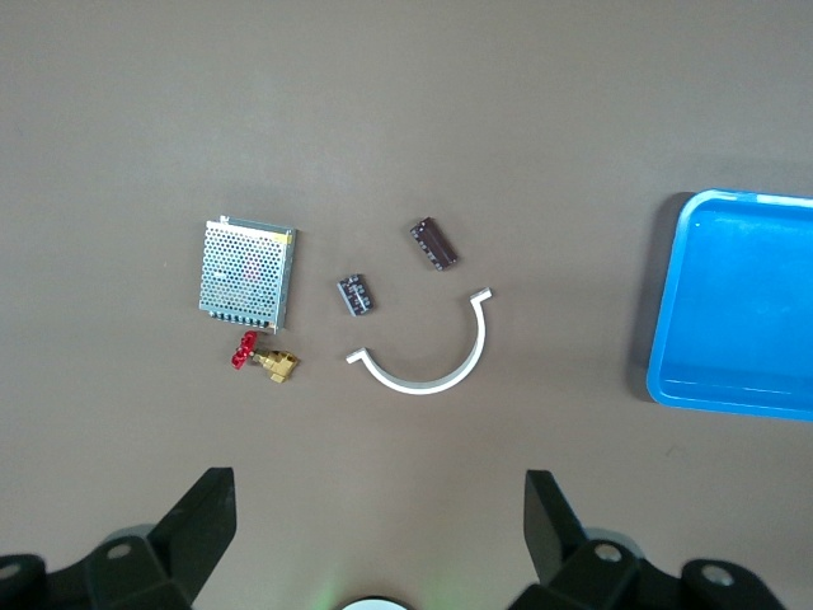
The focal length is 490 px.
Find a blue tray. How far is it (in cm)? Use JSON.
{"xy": [732, 348], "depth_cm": 61.7}
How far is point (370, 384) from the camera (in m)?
0.652
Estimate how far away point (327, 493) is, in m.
0.686
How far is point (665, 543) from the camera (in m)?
0.677
